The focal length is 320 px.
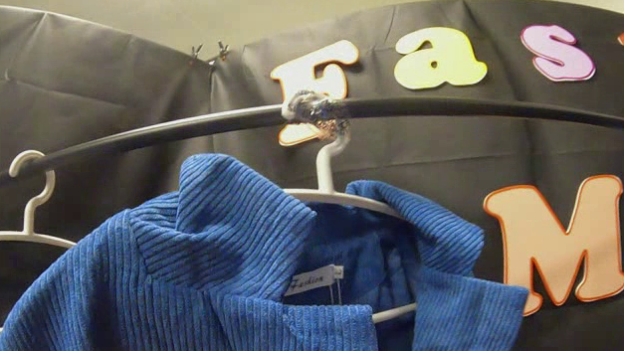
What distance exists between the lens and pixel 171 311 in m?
0.107

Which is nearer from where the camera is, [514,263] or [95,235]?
[95,235]

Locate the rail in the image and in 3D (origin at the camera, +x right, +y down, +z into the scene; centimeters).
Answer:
(464,109), at (12.0, -6.4, 23.1)

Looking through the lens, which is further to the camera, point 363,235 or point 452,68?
point 452,68

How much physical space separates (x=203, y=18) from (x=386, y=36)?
81.1 cm

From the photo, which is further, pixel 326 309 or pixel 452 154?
pixel 452 154

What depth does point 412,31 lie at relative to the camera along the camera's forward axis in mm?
795

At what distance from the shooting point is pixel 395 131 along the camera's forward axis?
724 mm

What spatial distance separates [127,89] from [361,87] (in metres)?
0.638

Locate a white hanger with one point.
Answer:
(353, 199)

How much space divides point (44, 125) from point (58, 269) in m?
0.669

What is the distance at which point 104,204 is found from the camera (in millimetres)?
605

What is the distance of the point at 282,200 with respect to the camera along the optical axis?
142 millimetres

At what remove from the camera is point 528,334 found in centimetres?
45.8

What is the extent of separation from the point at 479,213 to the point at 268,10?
3.642 ft

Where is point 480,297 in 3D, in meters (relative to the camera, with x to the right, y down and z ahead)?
(0.100, 0.076, 0.155)

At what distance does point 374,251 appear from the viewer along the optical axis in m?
0.221

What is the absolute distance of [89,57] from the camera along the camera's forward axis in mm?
666

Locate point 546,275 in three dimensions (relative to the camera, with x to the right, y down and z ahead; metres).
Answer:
(0.457, 0.191, 0.463)
